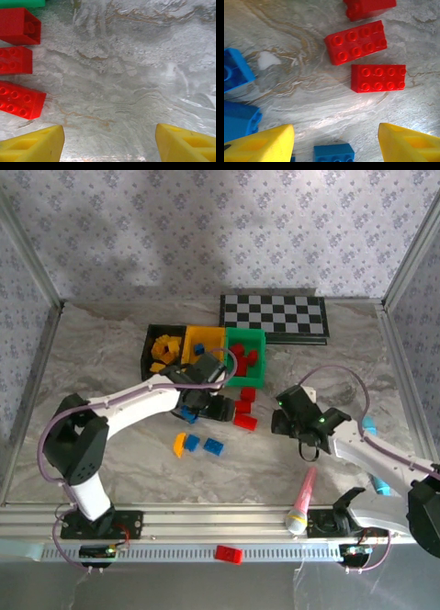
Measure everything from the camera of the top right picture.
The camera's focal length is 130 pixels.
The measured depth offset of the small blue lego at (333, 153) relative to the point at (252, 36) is 2.5 cm.
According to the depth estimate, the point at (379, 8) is 12.7 cm from the camera.
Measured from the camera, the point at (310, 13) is 14.0 cm away.
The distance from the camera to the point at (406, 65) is 18.2 cm.
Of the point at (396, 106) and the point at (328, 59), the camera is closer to the point at (328, 59).
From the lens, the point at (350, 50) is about 13.6 cm away.
